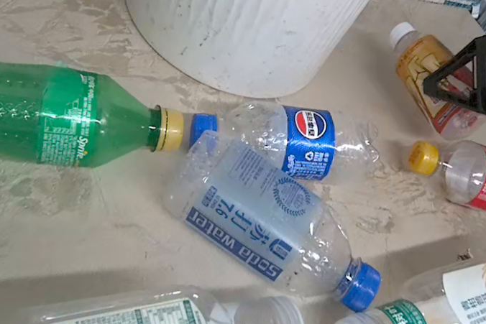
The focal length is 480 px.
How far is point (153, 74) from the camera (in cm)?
43.0
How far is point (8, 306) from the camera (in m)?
0.273
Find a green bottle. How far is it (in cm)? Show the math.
Position in the image: (44, 114)
Opposite edges: (37, 161), (53, 66)
Size in pixels = √((53 - 37)² + (161 - 66)²) = 96 px
True size ≈ 5.7 cm
Distance from the camera = focal length × true size / size in pixels = 480 × 5.7 / 96 = 28.5 cm
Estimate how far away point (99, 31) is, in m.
0.432
